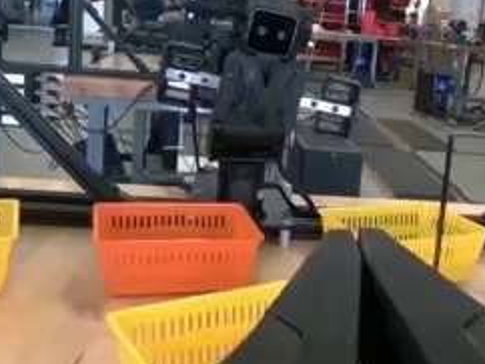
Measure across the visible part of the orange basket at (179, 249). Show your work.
Actual size ≈ 14.7 cm
Edge pixels: (97, 249), (257, 249)
Size in the image = 257 - 97 = 160 px
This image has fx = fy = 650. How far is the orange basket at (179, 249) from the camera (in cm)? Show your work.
Depth = focal length · actual size / size in the image = 650 · 14.7 / 160 = 59.7 cm
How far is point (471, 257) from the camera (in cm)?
69.9
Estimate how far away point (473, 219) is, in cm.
88.8
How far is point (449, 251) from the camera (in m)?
0.687
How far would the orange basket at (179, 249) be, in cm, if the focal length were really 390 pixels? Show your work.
Depth = focal length · actual size / size in the image = 390 · 14.7 / 160 = 35.8 cm
